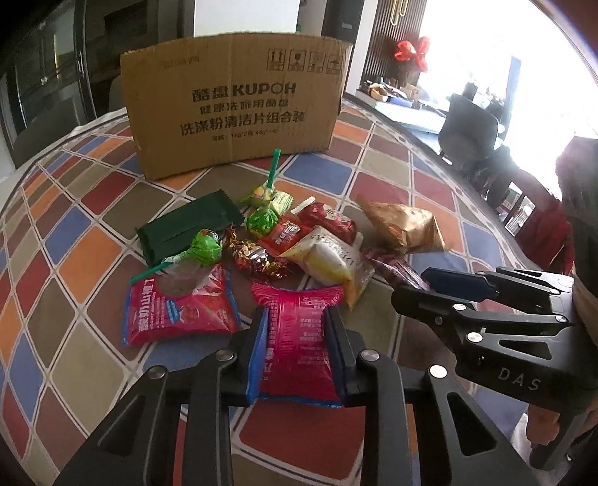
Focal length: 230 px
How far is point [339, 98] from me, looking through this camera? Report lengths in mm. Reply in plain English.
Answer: Looks like 212 millimeters.
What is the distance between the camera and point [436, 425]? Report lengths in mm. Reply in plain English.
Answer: Roughly 44 millimeters.
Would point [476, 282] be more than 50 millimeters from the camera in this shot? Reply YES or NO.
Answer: YES
